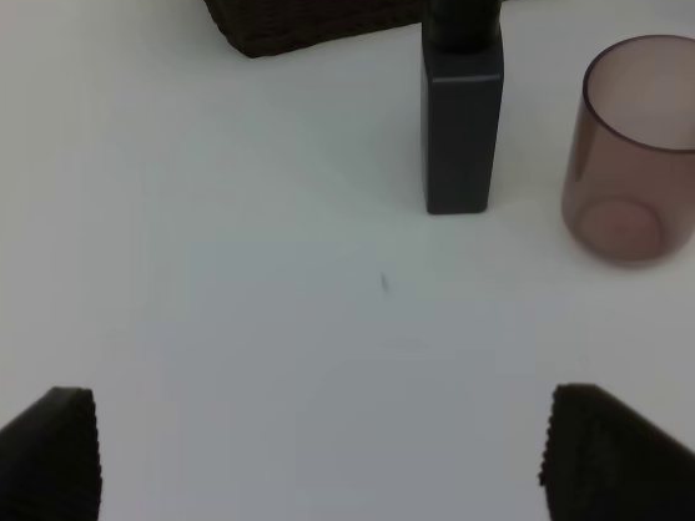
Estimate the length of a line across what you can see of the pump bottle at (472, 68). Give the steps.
Actual size ≈ 3.5 cm
Edges: (424, 68), (503, 68)
Apparent size = 503 - 424 = 79 px
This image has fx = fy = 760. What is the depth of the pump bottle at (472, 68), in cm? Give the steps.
Depth = focal length × actual size / apparent size = 760 × 3.5 / 79 = 33.7 cm
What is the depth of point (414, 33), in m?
0.514
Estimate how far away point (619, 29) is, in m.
0.494
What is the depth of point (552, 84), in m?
0.474
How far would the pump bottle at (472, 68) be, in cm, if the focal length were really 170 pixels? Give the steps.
Depth = focal length × actual size / apparent size = 170 × 3.5 / 79 = 7.5 cm
